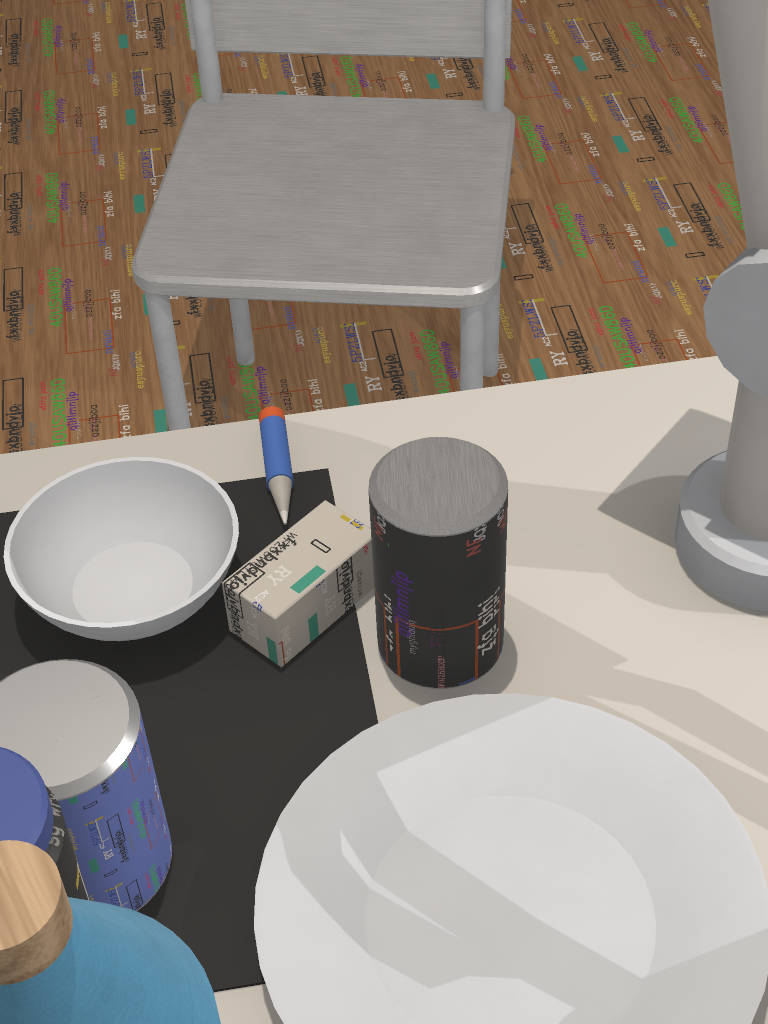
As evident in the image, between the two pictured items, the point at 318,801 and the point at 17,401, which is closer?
the point at 318,801

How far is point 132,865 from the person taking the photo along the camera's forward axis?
2.254 feet

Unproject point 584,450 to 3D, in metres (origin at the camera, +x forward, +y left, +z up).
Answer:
(0.920, -0.118, 0.036)

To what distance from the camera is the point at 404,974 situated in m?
0.683

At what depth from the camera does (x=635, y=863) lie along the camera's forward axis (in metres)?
0.718

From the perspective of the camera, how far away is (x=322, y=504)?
838 mm

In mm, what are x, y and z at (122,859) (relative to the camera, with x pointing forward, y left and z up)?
(679, 114, -151)

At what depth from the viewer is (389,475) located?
29.00 inches

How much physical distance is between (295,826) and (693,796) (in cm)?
18.6

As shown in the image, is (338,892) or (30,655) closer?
(338,892)

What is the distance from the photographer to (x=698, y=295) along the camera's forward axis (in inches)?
98.87

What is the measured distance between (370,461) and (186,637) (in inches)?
6.50

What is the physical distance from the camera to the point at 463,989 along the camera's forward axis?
26.67 inches

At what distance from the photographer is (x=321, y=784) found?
0.736 meters

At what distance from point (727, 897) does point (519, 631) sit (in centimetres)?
19.0

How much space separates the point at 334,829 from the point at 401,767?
0.152 ft

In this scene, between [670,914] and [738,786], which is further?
[738,786]

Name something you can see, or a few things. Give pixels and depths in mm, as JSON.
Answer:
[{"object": "box", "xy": [300, 583], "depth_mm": 798}, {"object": "marker", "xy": [276, 457], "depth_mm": 900}]
